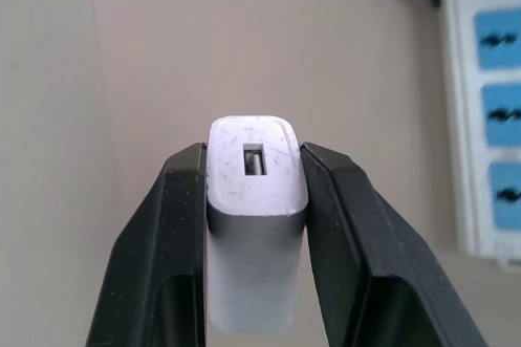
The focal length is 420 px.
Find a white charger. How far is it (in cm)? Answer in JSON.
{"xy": [257, 187], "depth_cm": 8.8}
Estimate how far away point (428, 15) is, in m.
0.262
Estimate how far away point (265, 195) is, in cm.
8.6
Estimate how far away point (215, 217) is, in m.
0.084
